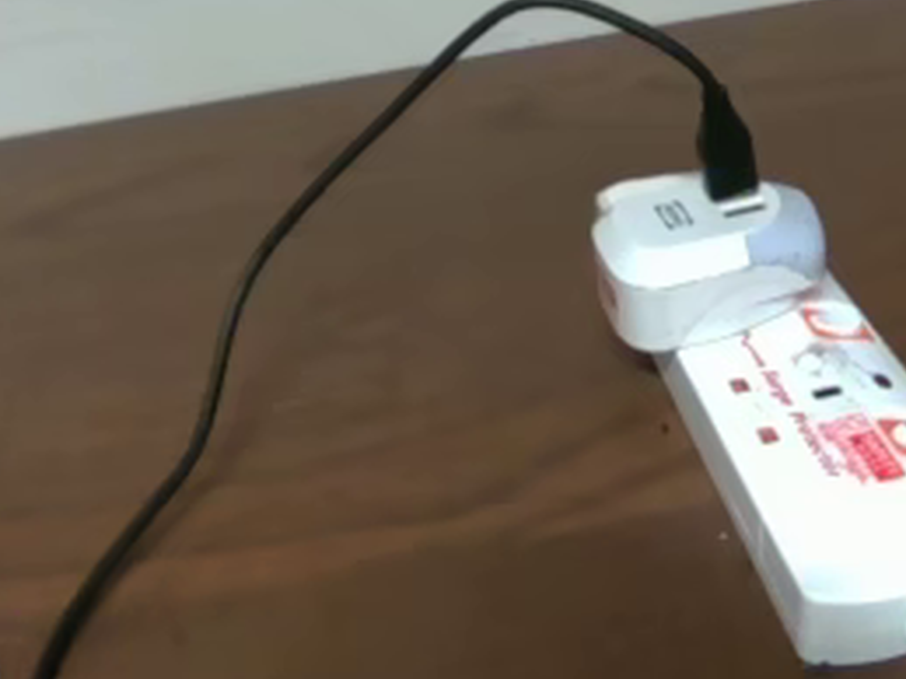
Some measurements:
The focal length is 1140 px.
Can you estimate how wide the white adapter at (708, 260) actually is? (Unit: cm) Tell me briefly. Looks like 6.8 centimetres.
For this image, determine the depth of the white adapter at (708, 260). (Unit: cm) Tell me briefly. The depth is 33.6 centimetres.
